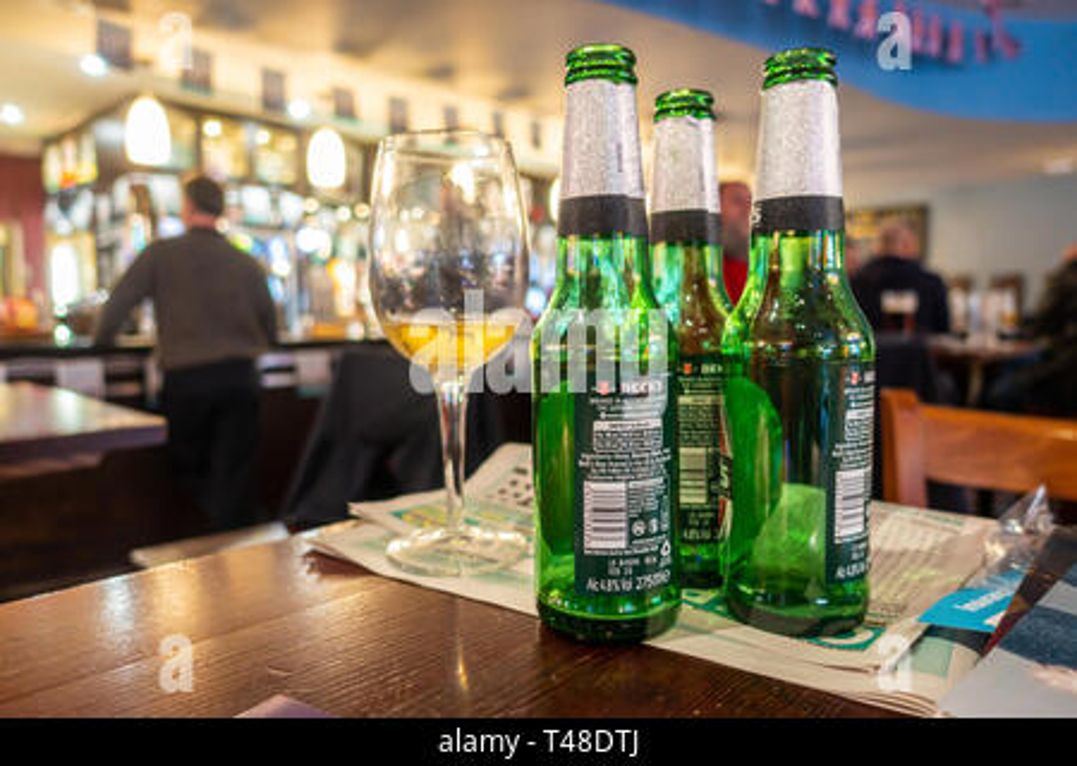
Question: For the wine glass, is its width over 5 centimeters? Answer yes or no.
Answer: yes

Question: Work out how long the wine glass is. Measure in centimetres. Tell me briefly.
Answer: Maybe 19.5 centimeters.

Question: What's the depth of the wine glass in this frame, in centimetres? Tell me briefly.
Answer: About 50.5 centimeters.

